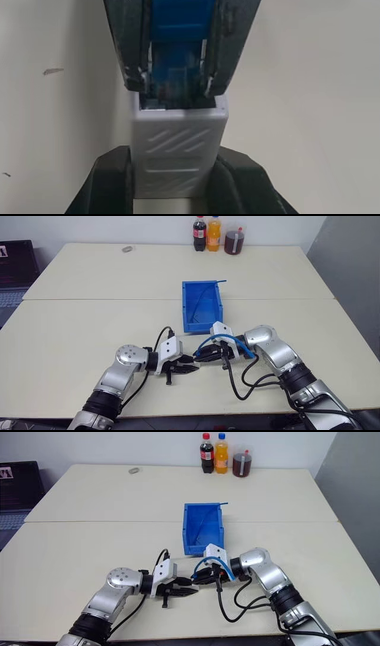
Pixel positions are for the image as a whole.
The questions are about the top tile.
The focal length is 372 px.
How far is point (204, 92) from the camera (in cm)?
7.4
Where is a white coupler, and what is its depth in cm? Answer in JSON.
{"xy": [178, 148], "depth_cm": 7.9}
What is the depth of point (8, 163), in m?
0.104
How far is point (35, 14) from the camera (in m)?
0.143
